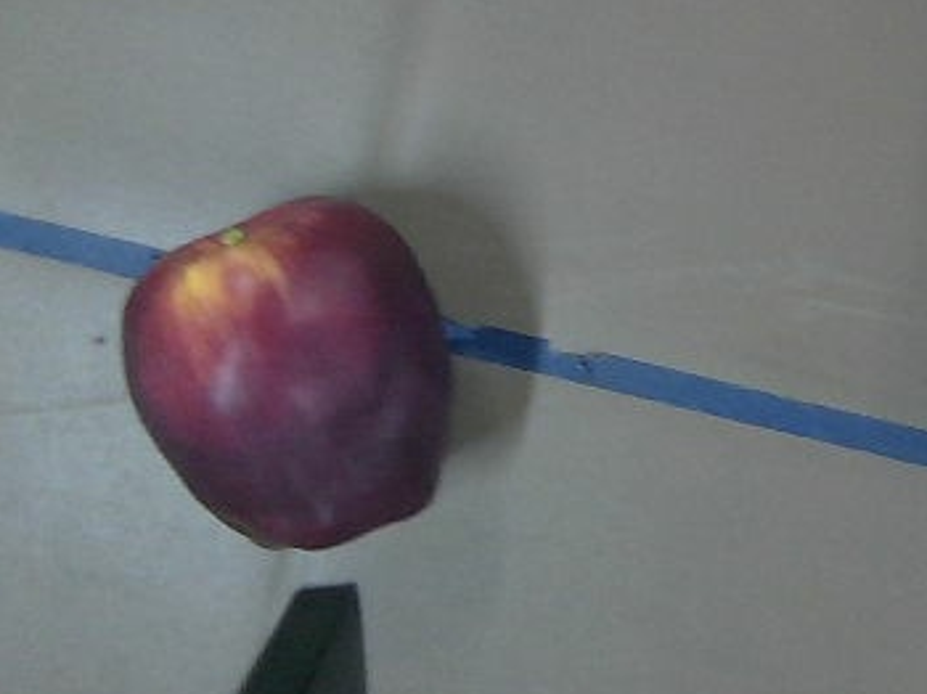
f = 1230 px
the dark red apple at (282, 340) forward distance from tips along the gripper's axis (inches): 5
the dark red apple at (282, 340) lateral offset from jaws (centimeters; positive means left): 10
